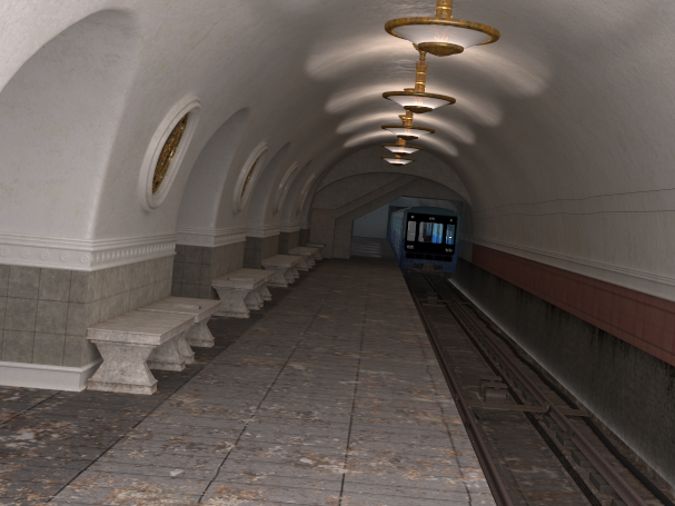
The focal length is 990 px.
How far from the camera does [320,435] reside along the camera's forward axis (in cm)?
727

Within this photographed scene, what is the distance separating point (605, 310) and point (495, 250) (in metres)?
13.2

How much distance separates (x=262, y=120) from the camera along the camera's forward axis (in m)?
14.2

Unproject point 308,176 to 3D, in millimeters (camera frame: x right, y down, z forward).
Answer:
(-779, -2087, 26782)

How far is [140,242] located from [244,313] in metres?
4.67

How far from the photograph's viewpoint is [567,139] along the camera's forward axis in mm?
14170

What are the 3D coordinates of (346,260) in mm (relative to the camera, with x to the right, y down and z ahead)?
(311, 256, 33467)

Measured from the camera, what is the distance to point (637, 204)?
38.9 ft

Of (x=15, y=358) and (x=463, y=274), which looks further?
(x=463, y=274)

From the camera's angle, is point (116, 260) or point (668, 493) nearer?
point (116, 260)

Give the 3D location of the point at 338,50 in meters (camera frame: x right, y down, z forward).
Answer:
(0.01, -2.66, 12.87)

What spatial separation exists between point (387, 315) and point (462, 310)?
41.1 feet

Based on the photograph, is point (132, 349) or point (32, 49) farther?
point (132, 349)

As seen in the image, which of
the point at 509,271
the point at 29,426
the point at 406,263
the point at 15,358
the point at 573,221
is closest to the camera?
the point at 29,426

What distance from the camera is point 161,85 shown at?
8467 millimetres

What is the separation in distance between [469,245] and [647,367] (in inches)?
893

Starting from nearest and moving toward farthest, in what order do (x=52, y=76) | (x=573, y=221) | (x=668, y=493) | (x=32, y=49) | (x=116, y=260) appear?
(x=32, y=49) → (x=52, y=76) → (x=116, y=260) → (x=668, y=493) → (x=573, y=221)

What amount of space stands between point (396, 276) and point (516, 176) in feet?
23.6

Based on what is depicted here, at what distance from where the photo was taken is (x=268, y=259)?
68.2 feet

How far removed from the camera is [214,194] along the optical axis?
46.2ft

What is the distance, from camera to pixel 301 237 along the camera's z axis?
32.1m

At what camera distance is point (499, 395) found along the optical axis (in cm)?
1508

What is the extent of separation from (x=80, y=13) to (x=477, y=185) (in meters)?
23.3
